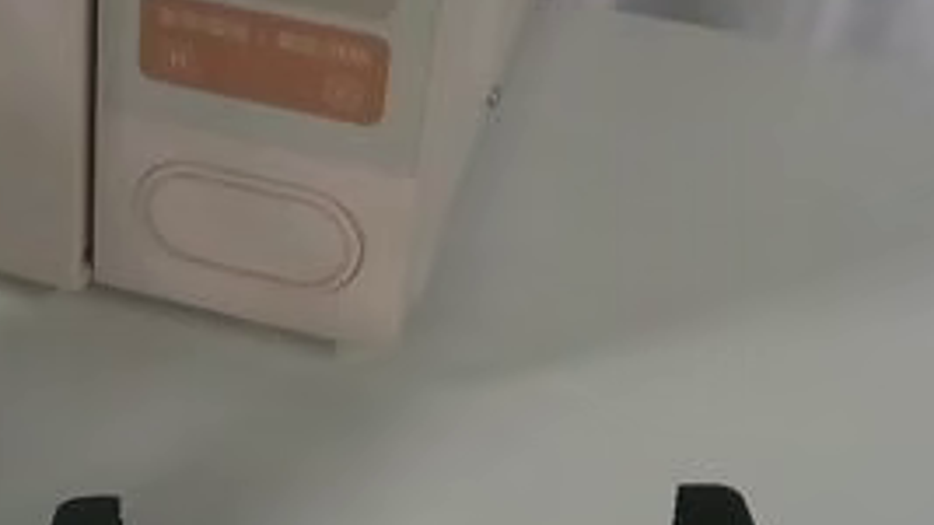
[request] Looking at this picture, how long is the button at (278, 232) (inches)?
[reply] 2.2 in
